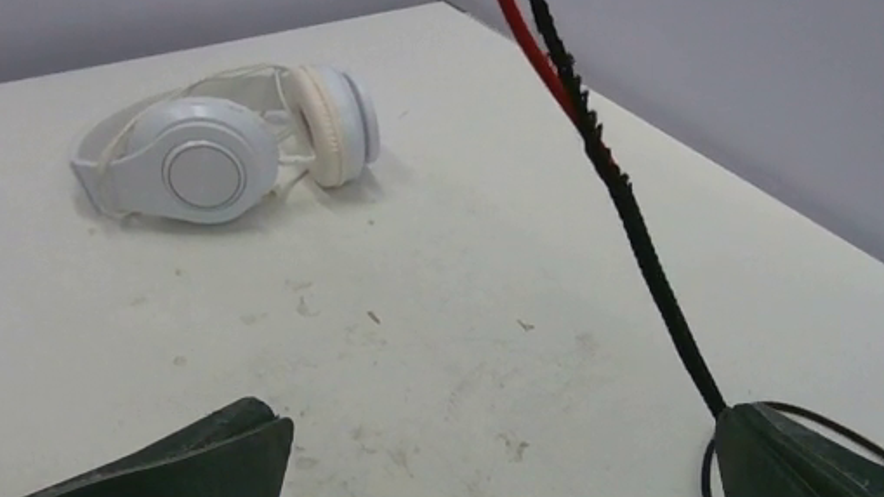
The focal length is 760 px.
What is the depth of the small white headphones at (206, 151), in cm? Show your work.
Physical span ≈ 19.0 cm
Edge pixels: (86, 190), (371, 99)
Apparent span = √((371 − 86)² + (190 − 99)²) = 299 px
Distance = focal length × physical span ÷ apparent span = 760 × 19.0 ÷ 299 = 48.3 cm
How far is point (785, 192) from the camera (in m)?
0.629
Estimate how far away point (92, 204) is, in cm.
48.4
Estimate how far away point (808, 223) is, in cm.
59.9
